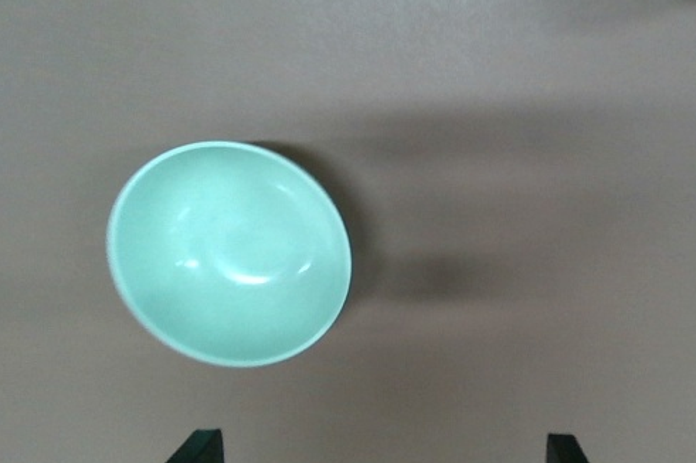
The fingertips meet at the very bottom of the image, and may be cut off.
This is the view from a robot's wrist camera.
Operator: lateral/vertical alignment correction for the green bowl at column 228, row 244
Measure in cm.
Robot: 11.4 cm to the left, 3.9 cm up.
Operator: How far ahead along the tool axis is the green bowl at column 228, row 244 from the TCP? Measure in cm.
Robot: 19.5 cm.
